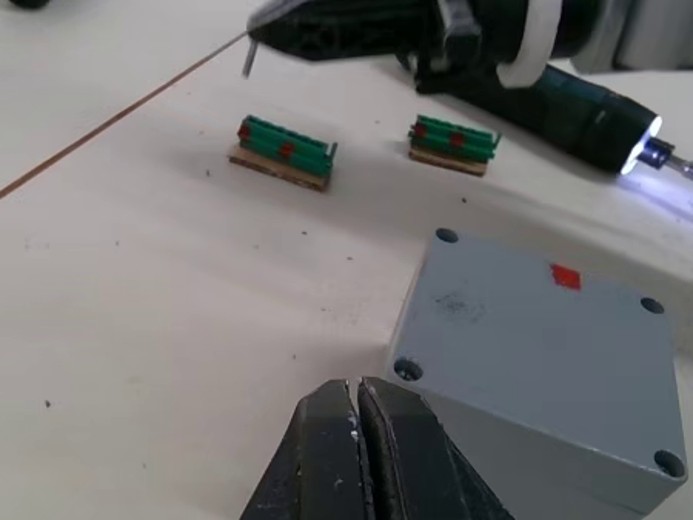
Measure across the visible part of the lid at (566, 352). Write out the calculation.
Physical size ~ 7.7 cm
Endpoints: (410, 297), (676, 392)
Size in pixels = sqrt((676 - 410)**2 + (392 - 297)**2) = 282 px
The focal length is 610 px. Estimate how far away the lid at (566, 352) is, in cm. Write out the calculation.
Depth = focal length * physical size / size in pixels = 610 * 7.7 / 282 = 16.7 cm
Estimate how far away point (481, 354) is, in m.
0.163
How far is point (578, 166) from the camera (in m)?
0.365
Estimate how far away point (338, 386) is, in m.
0.090
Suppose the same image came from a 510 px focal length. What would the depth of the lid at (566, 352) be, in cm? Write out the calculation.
Depth = focal length * physical size / size in pixels = 510 * 7.7 / 282 = 13.9 cm
